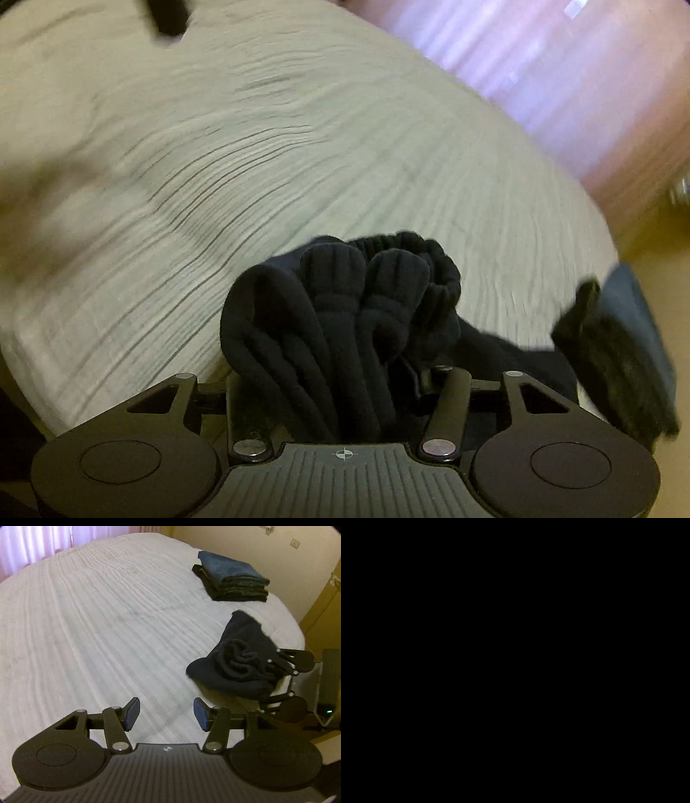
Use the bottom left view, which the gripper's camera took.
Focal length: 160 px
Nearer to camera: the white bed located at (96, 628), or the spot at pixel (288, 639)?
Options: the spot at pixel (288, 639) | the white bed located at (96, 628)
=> the white bed located at (96, 628)
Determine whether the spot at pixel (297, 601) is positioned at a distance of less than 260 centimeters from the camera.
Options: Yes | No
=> Yes
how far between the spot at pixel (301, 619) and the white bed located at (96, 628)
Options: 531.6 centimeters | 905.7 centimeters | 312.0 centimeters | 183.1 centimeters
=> 183.1 centimeters
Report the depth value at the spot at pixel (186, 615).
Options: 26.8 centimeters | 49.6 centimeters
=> 49.6 centimeters
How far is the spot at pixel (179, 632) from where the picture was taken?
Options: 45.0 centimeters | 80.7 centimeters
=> 45.0 centimeters
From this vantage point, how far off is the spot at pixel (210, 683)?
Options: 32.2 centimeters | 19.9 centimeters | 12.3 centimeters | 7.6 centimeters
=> 32.2 centimeters
